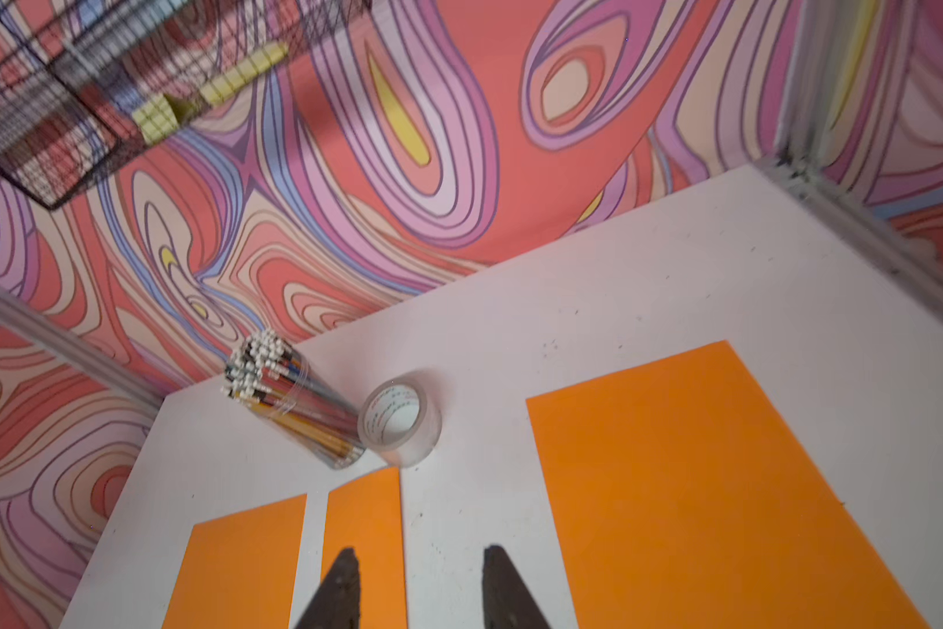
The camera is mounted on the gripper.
which way in the cam pic up or down so the jaws face the orange sheet seen at <733, 589>
down
The paper seen at <363, 504> sits on which side of the fingers, left or right?
left
Compute the lateral displacement of the orange sheet seen at <733, 589> from the center of the fingertips.
right by 0.233 metres
How far to go forward till I'm level with the tape roll?
0.370 metres
With 0.2 metres more along my pointing direction, would I still be short of the orange sheet seen at <733, 589>? Yes or no?
no
